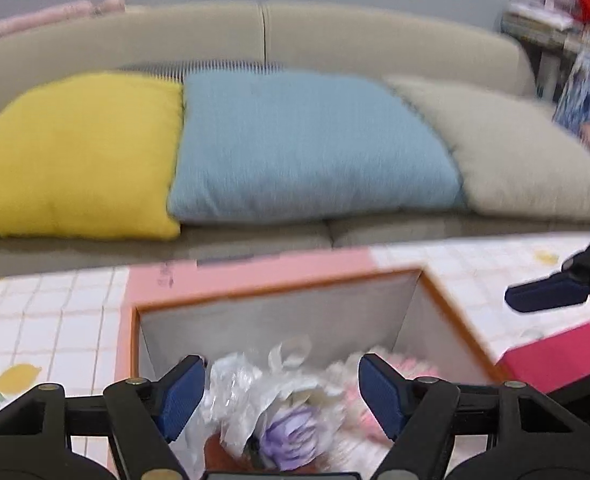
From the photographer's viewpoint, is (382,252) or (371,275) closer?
(371,275)

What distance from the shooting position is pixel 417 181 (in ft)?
1.80

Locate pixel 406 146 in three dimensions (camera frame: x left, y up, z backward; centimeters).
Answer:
(-16.7, 14.1, -57.4)

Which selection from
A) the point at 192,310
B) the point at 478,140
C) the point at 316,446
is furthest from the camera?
the point at 478,140

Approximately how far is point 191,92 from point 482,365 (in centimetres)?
60.6

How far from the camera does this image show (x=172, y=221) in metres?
0.48

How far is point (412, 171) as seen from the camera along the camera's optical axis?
54.7 centimetres

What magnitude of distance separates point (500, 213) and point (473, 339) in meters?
0.41

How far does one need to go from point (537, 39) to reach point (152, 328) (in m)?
1.49

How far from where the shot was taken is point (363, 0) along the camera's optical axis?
3.806 ft

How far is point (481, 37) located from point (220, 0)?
87.9 centimetres

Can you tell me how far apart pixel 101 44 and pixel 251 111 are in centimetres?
68.9

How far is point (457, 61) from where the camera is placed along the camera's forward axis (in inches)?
45.26

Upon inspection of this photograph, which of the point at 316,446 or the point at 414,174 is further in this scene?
the point at 414,174

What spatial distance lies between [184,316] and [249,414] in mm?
94

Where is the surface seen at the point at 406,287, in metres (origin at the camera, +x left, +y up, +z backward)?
(-0.086, -0.036, -0.296)

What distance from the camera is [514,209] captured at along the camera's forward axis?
1.846 feet

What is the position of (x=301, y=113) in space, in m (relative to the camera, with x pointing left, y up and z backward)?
(-0.011, 0.192, -0.591)

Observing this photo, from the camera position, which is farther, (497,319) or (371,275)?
(497,319)

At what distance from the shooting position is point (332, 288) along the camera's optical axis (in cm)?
29.1

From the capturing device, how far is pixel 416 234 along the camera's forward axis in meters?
0.56

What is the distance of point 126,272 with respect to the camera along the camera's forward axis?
1.451 ft

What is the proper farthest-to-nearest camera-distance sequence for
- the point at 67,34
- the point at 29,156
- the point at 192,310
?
1. the point at 67,34
2. the point at 29,156
3. the point at 192,310
